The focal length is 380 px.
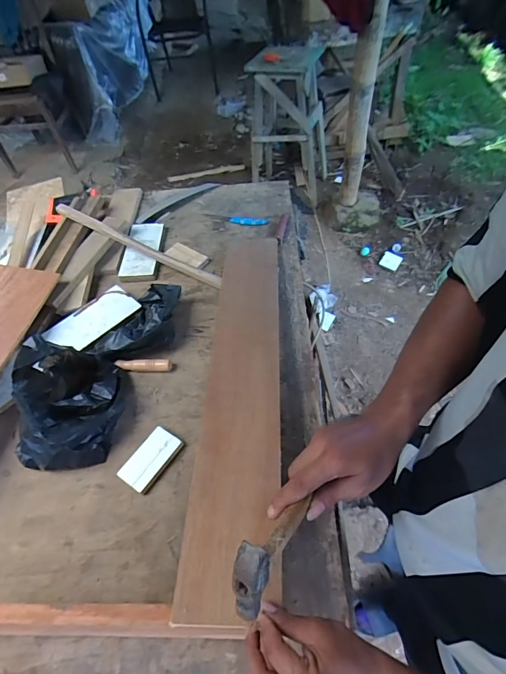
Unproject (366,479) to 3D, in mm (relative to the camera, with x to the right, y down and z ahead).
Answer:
(117, 147, 399)

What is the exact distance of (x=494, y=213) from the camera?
1.196ft

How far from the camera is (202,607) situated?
1.408ft

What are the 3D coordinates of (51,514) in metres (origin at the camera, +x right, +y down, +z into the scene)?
(-0.322, 0.283, 0.615)

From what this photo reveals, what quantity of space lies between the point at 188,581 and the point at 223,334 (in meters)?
0.41

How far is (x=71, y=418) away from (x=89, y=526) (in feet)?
0.56

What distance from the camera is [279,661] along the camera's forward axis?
369 mm

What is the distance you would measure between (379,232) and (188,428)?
1726mm

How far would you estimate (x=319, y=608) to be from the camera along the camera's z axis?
1.689 feet

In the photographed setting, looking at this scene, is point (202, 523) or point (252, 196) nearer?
point (202, 523)

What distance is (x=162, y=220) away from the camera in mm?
1029

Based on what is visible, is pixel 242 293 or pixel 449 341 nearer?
pixel 449 341

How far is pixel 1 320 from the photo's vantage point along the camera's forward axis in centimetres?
74.3

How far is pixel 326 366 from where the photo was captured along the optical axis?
65.85 inches

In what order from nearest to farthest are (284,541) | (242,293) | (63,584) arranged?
1. (284,541)
2. (63,584)
3. (242,293)

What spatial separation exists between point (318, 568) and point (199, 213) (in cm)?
87.9

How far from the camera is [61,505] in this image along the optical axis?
2.041ft

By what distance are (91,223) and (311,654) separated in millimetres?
924

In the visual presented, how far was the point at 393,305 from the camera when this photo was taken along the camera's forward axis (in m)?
1.81

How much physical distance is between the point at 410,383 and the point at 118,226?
2.601 ft

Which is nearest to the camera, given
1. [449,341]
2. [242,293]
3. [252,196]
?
[449,341]

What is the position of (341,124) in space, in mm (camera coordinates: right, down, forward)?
(522, -1260, 2278)

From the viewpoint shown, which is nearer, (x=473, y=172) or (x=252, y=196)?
(x=252, y=196)
